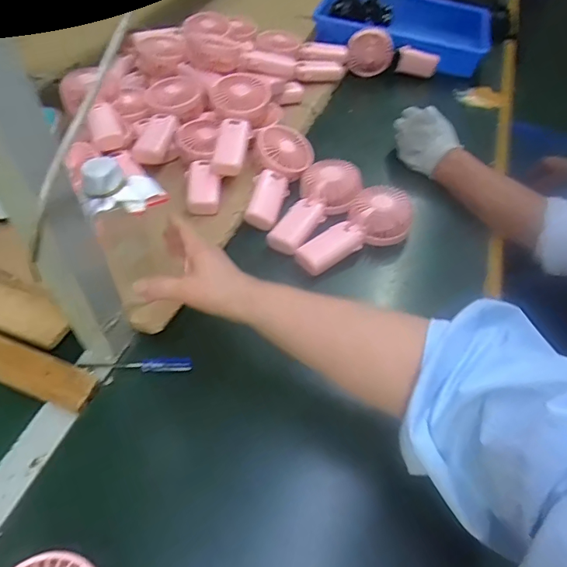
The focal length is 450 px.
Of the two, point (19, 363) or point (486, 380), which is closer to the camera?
point (486, 380)

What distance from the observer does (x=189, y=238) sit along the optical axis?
45.6cm

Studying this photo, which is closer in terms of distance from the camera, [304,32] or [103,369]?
[103,369]

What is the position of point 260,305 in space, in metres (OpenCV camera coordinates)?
(-0.021, 0.020, 0.413)

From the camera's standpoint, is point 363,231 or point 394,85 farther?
point 394,85

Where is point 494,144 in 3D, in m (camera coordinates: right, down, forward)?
(0.366, -0.242, 0.776)

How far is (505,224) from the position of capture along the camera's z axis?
0.607m

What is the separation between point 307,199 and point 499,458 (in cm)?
44.7

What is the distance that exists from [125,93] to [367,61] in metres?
0.459

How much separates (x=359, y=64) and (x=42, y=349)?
76.0 cm

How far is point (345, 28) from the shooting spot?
927mm

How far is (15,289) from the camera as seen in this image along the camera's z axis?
0.538 m

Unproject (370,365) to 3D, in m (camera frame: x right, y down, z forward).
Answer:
(0.074, 0.070, 0.382)

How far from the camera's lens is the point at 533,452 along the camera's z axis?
0.246m

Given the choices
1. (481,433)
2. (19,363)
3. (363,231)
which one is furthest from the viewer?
(363,231)

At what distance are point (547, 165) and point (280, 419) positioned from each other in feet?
3.101

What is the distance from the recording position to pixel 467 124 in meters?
0.815

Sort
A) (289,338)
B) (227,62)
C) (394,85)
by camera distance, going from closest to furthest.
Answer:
1. (289,338)
2. (227,62)
3. (394,85)

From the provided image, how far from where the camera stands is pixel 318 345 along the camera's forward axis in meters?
0.399

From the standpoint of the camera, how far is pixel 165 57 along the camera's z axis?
2.445 ft

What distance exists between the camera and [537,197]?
57.4 centimetres

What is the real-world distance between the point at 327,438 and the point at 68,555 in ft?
0.970

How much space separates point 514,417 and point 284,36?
86.2cm
